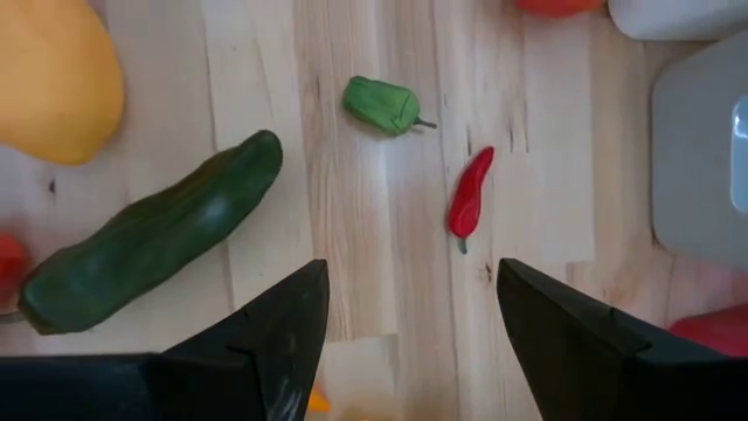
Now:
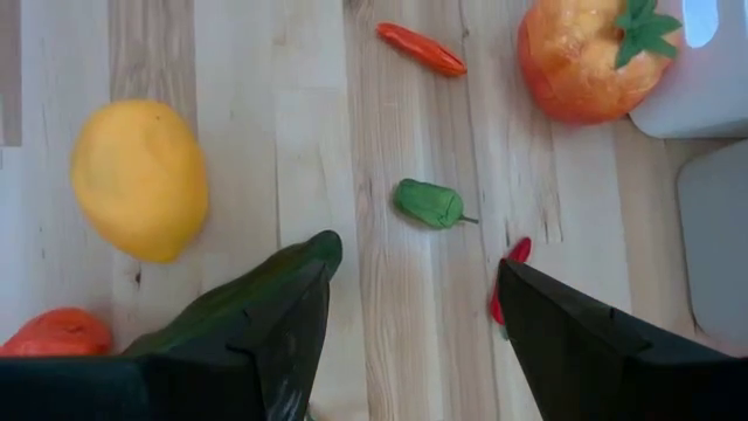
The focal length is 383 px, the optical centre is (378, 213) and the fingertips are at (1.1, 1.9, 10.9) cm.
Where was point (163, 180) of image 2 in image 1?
[56, 64]
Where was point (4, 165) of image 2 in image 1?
out of view
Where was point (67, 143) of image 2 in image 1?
out of view
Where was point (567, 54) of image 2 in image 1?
out of view
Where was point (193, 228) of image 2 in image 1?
[108, 126]
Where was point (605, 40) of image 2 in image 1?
out of view
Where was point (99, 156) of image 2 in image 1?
out of view
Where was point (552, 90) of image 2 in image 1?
out of view
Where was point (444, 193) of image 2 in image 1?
[398, 92]
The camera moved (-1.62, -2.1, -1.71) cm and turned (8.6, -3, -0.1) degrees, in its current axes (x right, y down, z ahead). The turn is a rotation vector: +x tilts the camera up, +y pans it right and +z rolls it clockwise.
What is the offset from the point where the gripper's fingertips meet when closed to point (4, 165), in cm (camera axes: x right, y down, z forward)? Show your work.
In image 1: out of view, so can't triangulate
Depth by eye ≈ 20.1 cm
Right of the camera ≈ -19.9 cm
Down from the camera ≈ -2.5 cm
From the fingertips = (right, down, depth) - fingertips = (-19.9, -2.5, 20.1) - (1.1, 1.9, 10.9) = (-21.0, -4.4, 9.2) cm
Would closing now pinch that exact spot? no
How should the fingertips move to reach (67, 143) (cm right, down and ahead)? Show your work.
In image 1: out of view, so can't triangulate
Depth by eye ≈ 20.6 cm
Right of the camera ≈ -17.0 cm
Down from the camera ≈ -3.8 cm
From the fingertips = (right, down, depth) - fingertips = (-17.0, -3.8, 20.6) - (1.1, 1.9, 10.9) = (-18.1, -5.7, 9.7) cm
Would closing now pinch that exact spot? no
